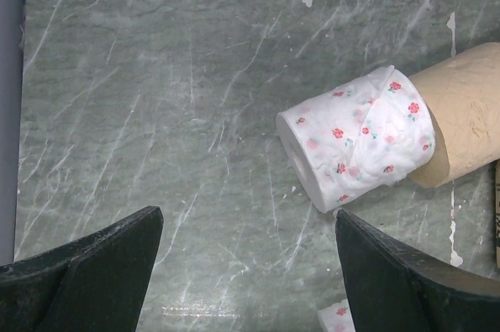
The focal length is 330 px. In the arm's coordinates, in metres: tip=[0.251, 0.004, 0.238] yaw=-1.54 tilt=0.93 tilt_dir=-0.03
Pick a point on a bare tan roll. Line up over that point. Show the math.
Bare tan roll: at (476, 93)
Where the gripper would land: (250, 203)
Gap right in the image ≈ 0.198 m
Gap up in the image ≈ 0.100 m
Image right, in the arm's axes = (cos(yaw), sin(yaw)) = (cos(-1.54), sin(-1.54)) = (0.031, -1.000)
Image up, in the arm's axes = (-sin(yaw), cos(yaw)) = (1.000, 0.031)
Move = gap right · image right + gap up · image up = 0.198 · (0.031, -1.000) + 0.100 · (1.000, 0.031) = (0.106, -0.195) m
Goal = tip + move = (0.251, 0.004) + (0.106, -0.195) = (0.357, -0.191) m
Length of the move = √(0.106² + (-0.195)²) = 0.222 m
Already lined up (within 0.02 m)? 0.222 ≥ 0.02, so no
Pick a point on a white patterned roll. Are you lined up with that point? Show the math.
White patterned roll: at (355, 139)
Where the gripper would land: (250, 203)
Gap right in the image ≈ 0.087 m
Gap up in the image ≈ 0.056 m
Image right, in the arm's axes = (cos(yaw), sin(yaw)) = (cos(-1.54), sin(-1.54)) = (0.031, -1.000)
Image up, in the arm's axes = (-sin(yaw), cos(yaw)) = (1.000, 0.031)
Move = gap right · image right + gap up · image up = 0.087 · (0.031, -1.000) + 0.056 · (1.000, 0.031) = (0.059, -0.085) m
Goal = tip + move = (0.251, 0.004) + (0.059, -0.085) = (0.310, -0.081) m
Length of the move = √(0.059² + (-0.085)²) = 0.103 m
Lined up (within 0.02 m)? 0.103 ≥ 0.02, so no
